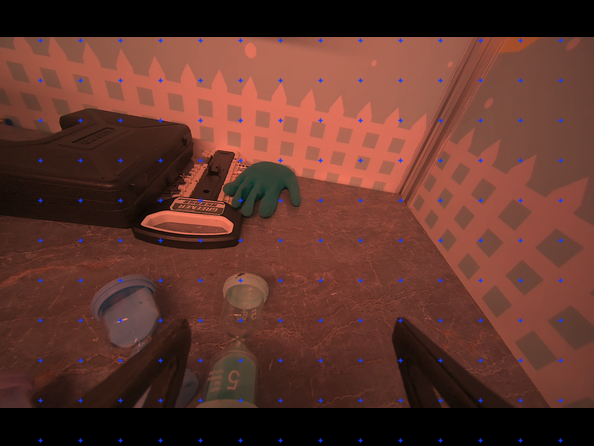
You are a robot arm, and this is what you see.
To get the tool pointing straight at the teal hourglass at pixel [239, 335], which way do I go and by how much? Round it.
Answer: left 0.05 m, down 0.07 m
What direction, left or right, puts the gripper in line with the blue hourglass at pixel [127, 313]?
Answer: left
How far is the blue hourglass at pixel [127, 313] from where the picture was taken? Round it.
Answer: approximately 0.16 m
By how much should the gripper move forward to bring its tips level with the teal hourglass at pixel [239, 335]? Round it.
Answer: approximately 0.05 m
